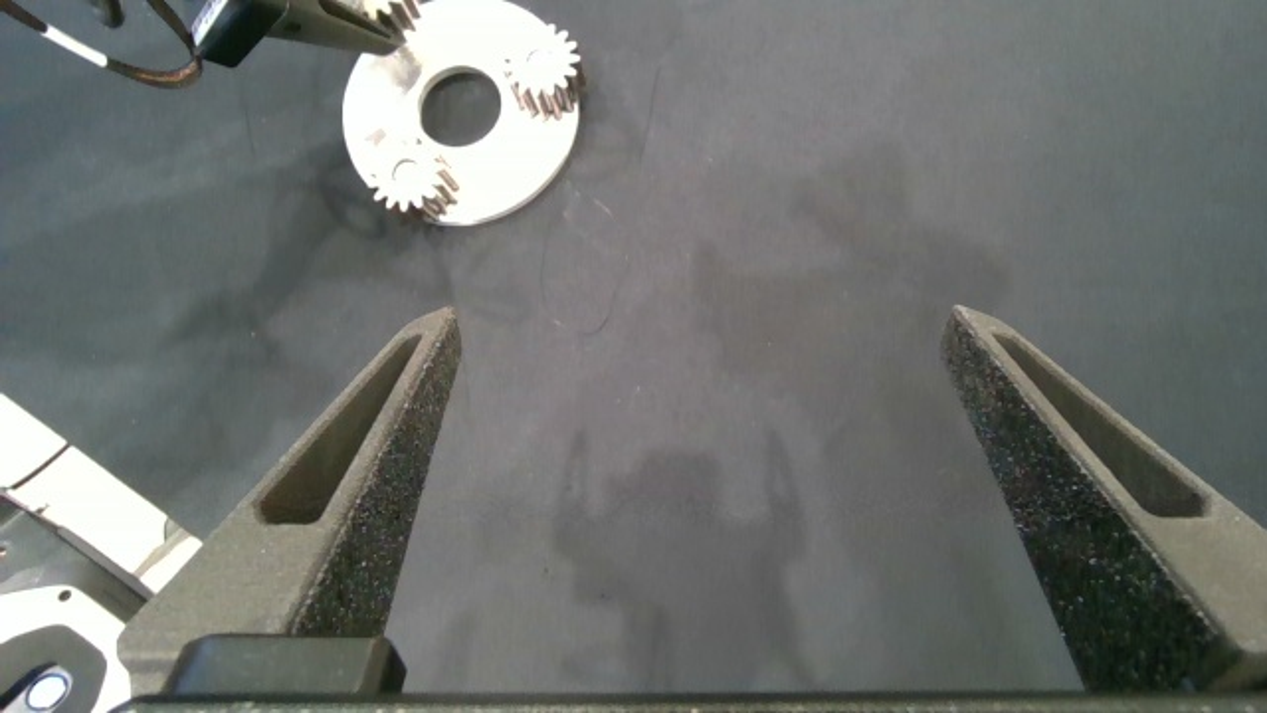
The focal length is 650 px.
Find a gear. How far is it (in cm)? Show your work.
Pixel: (543, 72)
Endpoints: (519, 102), (577, 54)
Size in pixels = sqrt((577 - 519)^2 + (102 - 54)^2) = 75 px
Actual size: about 4.2 cm
Depth = focal length * actual size / size in pixels = 650 * 4.2 / 75 = 36.4 cm
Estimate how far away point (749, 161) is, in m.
0.36
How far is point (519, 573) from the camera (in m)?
0.34
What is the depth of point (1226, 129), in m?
0.35
